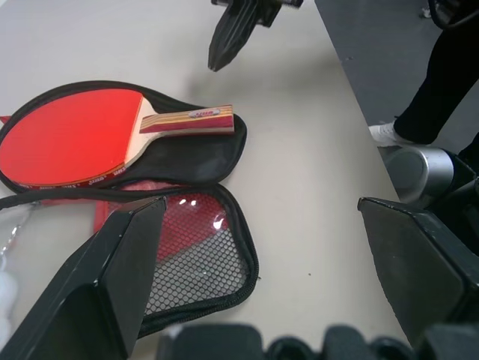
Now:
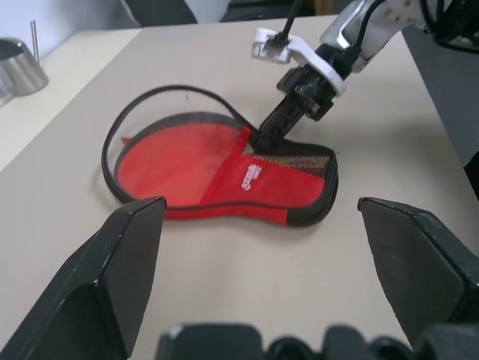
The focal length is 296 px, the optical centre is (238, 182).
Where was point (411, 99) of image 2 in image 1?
[318, 49]
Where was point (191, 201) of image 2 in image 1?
[90, 179]
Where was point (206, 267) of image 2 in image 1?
hidden
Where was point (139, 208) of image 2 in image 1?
on the gripper
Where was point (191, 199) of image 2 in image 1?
[89, 177]
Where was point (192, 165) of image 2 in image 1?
[90, 138]
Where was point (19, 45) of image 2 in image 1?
out of view
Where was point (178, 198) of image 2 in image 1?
[75, 177]
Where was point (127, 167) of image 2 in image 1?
[10, 149]
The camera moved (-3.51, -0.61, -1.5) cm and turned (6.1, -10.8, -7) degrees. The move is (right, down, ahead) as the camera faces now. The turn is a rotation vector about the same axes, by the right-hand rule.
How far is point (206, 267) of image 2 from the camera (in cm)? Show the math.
Match in image 1: hidden, so can't triangulate
Depth: about 26.3 cm
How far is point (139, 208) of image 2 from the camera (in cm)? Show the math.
Match in image 1: it moves with the camera, so can't triangulate
Depth: about 8.1 cm
